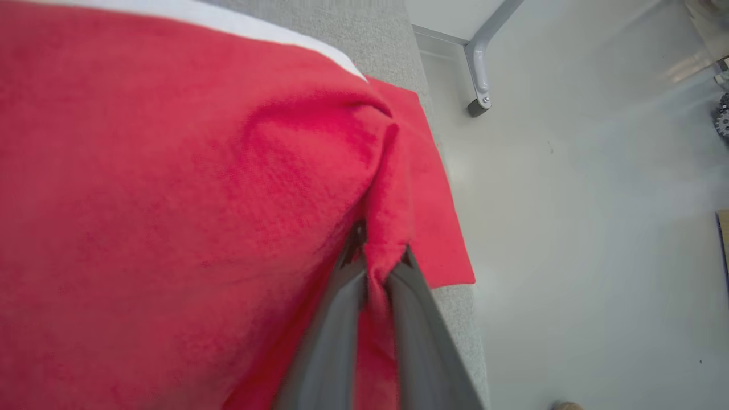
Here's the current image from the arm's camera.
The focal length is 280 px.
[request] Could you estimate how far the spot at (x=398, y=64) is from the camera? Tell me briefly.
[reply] The spot at (x=398, y=64) is at a depth of 0.233 metres.
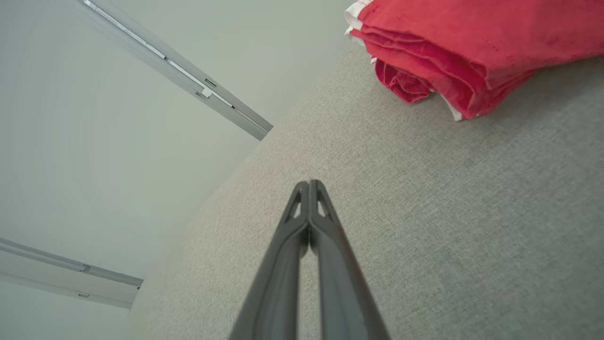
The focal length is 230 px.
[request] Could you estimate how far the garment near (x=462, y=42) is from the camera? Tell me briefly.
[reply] The garment near (x=462, y=42) is at a depth of 0.125 metres.
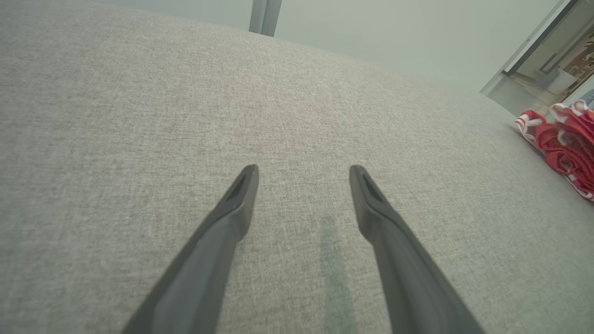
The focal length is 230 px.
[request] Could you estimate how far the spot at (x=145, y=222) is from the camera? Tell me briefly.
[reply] The spot at (x=145, y=222) is at a depth of 0.095 metres.
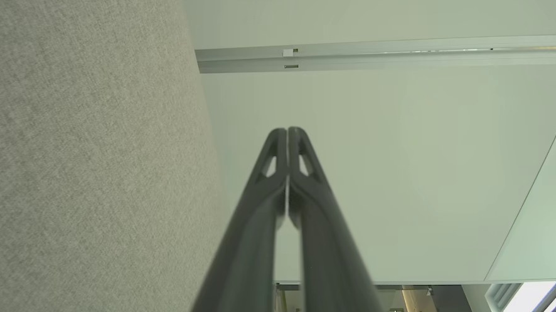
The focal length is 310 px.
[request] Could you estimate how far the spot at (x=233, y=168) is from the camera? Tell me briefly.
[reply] The spot at (x=233, y=168) is at a depth of 0.969 metres.
